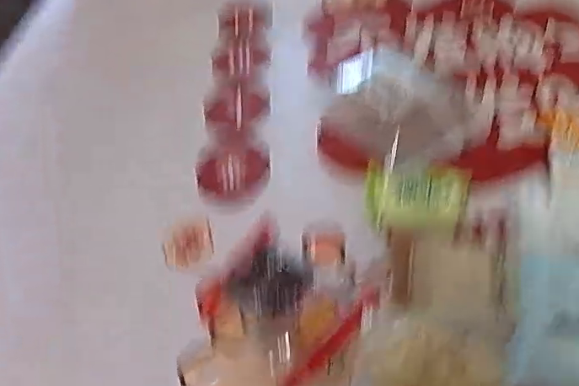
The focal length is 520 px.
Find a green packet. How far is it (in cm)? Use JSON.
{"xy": [417, 195], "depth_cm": 33.7}
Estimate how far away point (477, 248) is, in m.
0.321
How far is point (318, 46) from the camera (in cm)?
44.5
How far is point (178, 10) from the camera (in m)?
0.487
